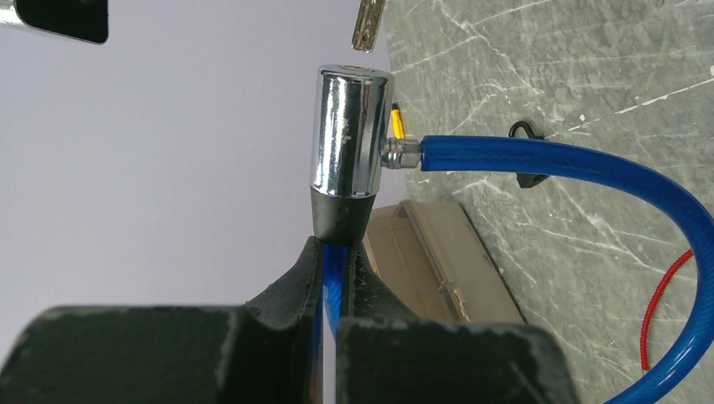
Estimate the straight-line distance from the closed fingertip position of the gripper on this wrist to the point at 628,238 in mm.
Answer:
382

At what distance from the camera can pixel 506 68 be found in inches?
20.77

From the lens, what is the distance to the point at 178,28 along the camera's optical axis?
2.332 ft

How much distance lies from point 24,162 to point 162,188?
0.212 meters

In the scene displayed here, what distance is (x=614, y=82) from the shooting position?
1.268ft

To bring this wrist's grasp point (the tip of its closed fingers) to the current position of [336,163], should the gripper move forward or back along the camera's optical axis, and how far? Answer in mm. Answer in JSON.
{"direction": "back", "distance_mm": 34}

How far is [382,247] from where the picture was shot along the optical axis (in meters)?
0.567

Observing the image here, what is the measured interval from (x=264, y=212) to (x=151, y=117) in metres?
0.275

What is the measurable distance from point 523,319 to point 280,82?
638 mm

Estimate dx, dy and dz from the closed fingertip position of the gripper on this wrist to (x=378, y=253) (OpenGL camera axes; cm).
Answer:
(4.0, -5.8, -40.6)

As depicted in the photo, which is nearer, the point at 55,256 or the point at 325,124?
the point at 325,124

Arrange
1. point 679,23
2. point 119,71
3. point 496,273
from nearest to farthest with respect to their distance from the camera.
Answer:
1. point 679,23
2. point 496,273
3. point 119,71

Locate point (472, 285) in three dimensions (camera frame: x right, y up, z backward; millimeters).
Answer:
(172, -120, -536)

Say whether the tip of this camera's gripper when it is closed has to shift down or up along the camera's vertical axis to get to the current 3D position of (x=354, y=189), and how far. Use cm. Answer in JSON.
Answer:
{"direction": "up", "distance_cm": 2.2}

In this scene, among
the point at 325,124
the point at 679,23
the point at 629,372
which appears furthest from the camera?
the point at 629,372

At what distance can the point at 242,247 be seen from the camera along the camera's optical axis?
2.334 ft

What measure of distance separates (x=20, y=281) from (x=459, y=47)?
83.1 cm

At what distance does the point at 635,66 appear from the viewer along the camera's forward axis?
1.203 ft

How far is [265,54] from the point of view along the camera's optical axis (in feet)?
2.517

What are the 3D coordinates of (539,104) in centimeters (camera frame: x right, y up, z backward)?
(24.4, 13.3, -48.1)

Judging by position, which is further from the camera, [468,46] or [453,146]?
[468,46]

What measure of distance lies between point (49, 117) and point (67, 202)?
151mm

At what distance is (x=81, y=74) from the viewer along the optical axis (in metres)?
0.644

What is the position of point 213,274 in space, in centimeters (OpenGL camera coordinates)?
(-27.1, -13.4, -68.9)

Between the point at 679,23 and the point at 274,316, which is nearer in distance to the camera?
the point at 274,316

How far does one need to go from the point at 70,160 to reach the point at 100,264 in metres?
0.190

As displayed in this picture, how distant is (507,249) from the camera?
55.9 cm
